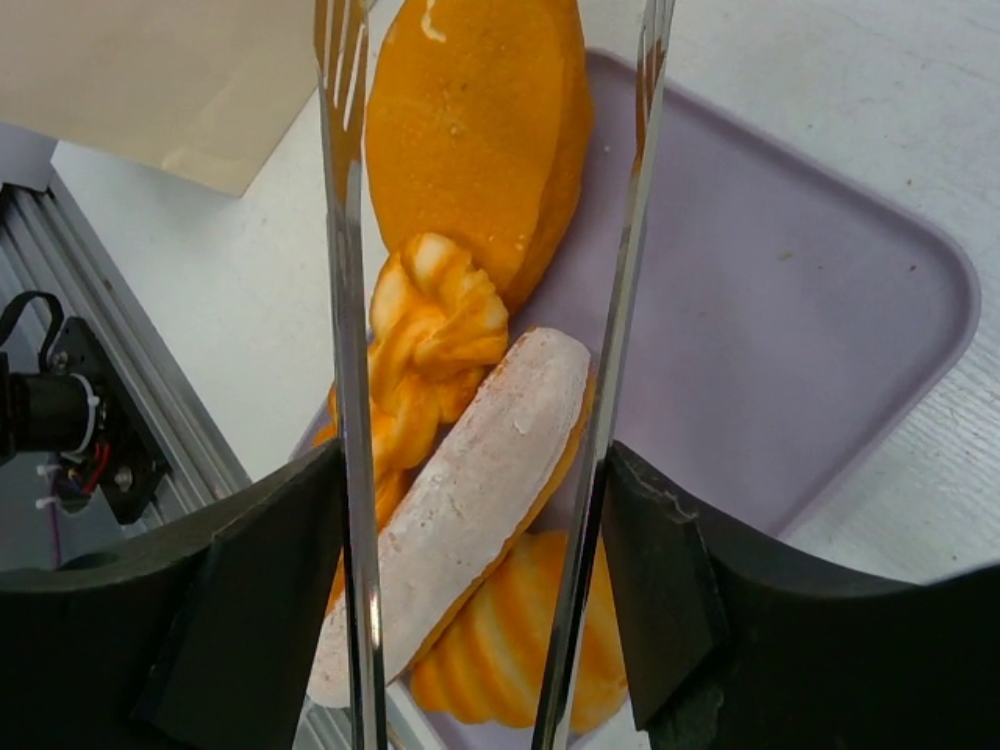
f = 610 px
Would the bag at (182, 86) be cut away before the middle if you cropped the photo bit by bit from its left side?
yes
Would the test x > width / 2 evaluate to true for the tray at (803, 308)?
yes
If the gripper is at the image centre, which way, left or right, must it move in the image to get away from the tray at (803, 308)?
left
